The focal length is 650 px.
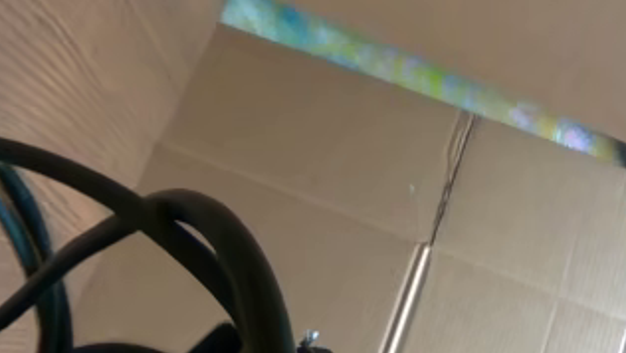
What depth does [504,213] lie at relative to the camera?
0.93m

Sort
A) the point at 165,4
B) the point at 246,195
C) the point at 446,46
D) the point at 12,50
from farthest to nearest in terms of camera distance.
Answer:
the point at 246,195
the point at 446,46
the point at 165,4
the point at 12,50

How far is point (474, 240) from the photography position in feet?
3.03

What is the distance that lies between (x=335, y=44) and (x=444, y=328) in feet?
1.46

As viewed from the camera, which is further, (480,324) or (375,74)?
(375,74)

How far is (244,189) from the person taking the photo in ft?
3.07

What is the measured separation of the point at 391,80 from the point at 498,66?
0.590 feet

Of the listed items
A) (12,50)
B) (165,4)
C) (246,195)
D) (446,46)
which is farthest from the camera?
(246,195)

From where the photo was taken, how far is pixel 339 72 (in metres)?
0.99

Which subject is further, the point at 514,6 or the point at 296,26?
the point at 296,26

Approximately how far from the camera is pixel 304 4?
921 mm

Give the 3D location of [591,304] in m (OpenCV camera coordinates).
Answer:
(0.381, 0.174, 0.897)

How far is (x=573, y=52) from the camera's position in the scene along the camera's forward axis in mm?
757

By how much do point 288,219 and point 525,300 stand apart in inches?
13.68

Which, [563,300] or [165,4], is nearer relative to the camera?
[165,4]

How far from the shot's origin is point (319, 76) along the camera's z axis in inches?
38.84

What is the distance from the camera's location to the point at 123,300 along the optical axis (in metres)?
0.89

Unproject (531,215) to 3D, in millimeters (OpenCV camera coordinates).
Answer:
(312, 54, 930)

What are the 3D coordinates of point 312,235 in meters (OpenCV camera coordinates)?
(-0.002, 0.082, 0.924)

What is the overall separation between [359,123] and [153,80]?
1.023 ft

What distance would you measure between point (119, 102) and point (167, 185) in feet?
0.65

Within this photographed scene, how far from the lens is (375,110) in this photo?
3.195ft

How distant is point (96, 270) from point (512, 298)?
0.58m
